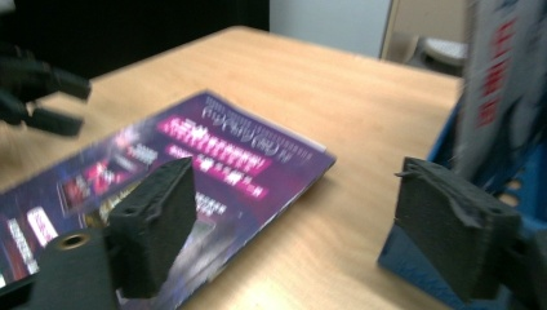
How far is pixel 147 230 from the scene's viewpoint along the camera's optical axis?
0.064 meters

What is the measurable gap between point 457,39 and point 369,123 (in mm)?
1216

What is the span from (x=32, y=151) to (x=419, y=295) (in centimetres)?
40.9

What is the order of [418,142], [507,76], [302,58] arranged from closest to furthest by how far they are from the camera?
1. [507,76]
2. [418,142]
3. [302,58]

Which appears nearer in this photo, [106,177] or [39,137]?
[106,177]

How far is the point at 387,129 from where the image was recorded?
328 mm

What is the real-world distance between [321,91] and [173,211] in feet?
1.176

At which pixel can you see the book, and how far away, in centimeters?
(213,160), 24.7 centimeters

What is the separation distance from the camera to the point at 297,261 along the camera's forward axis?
0.210 meters

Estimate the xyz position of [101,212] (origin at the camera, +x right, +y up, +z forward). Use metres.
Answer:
(-0.129, -0.043, 0.211)

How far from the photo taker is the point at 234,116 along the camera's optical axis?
0.980 feet

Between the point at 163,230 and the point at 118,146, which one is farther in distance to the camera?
the point at 118,146

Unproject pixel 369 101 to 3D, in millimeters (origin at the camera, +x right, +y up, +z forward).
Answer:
(132, 73, 378)

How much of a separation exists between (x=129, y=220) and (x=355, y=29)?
1642mm

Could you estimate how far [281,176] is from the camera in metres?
0.230

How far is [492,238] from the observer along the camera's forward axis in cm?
6.3

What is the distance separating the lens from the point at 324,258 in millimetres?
210

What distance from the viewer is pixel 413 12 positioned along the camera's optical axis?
4.179ft
